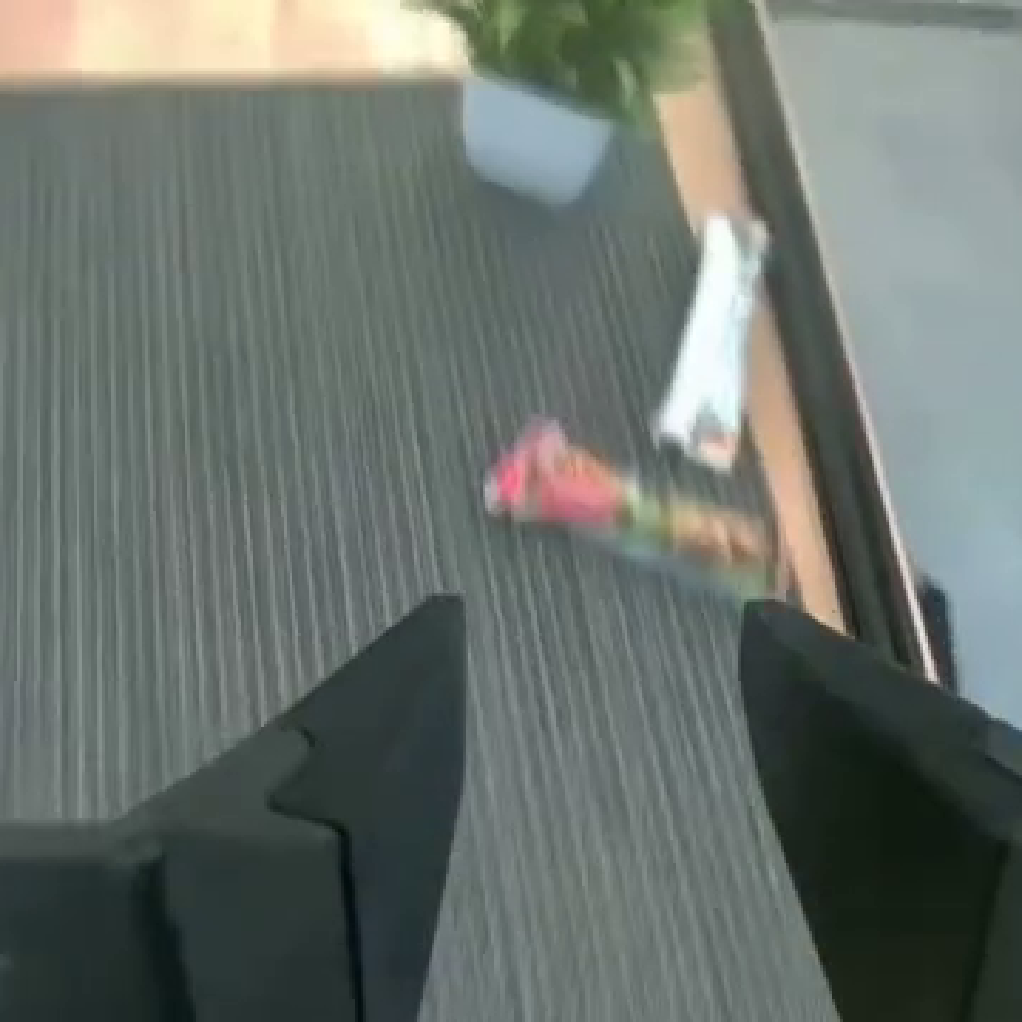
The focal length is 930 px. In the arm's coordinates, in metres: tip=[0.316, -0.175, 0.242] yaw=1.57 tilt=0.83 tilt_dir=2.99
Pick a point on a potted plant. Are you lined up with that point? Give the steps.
Potted plant: pixel (574, 58)
Going straight down, the gripper lands at: (424, 865)
Gap right in the picture ≈ 0.037 m
Gap up in the picture ≈ 0.301 m
Picture right, in the arm's axes = (cos(yaw), sin(yaw)) = (cos(1.57), sin(1.57)) = (0.001, 1.000)
Picture up, in the arm's axes = (-sin(yaw), cos(yaw)) = (-1.000, 0.001)
Move = gap right * picture right + gap up * picture up = 0.037 * (0.001, 1.000) + 0.301 * (-1.000, 0.001) = (-0.301, 0.037) m
New position = tip + move = (0.316, -0.175) + (-0.301, 0.037) = (0.015, -0.138) m
Distance to move = sqrt((-0.301)^2 + 0.037^2) = 0.303 m
Lined up (within 0.02 m)? 0.303 >= 0.02, so no
